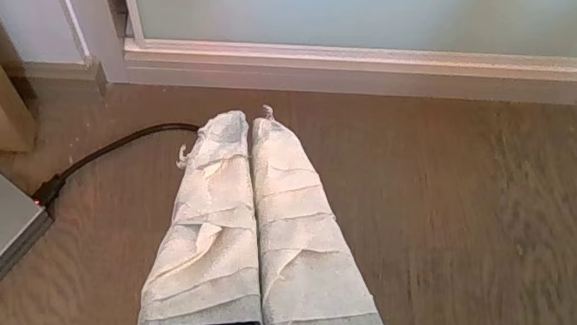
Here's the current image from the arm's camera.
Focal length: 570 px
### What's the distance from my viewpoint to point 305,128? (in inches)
32 inches

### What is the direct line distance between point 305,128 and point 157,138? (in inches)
8 inches

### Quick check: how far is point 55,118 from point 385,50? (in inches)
18 inches

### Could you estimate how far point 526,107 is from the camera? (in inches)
34 inches

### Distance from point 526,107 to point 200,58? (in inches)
18 inches

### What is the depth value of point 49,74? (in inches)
29 inches

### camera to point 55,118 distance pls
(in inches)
30 inches

